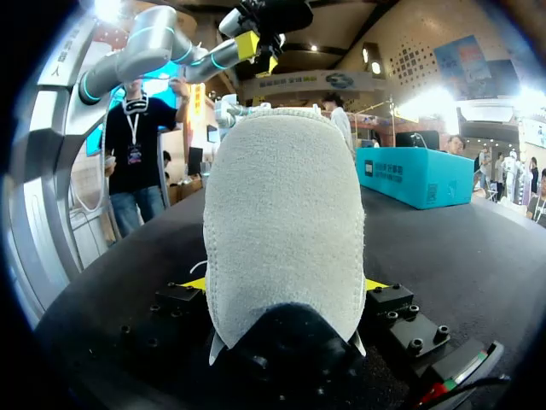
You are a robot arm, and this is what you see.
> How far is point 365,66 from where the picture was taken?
431.4 centimeters
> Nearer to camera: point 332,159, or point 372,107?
Point 332,159
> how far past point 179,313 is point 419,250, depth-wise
12.2 centimeters
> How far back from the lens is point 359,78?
462.8 centimeters
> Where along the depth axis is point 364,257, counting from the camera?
19.1 centimeters
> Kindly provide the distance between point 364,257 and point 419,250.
8.3 centimeters
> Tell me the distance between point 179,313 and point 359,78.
704.6 centimeters
